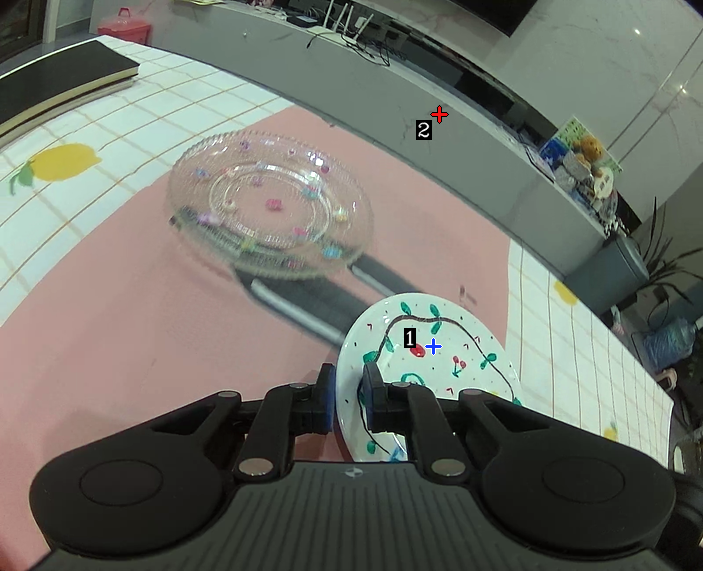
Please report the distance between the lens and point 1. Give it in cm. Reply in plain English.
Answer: Point 1 lies at roughly 20.0 cm from the camera.
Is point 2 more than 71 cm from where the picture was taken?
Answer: yep
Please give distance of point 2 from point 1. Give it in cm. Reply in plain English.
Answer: Taking depth into account, point 2 and point 1 are 117.6 cm apart.
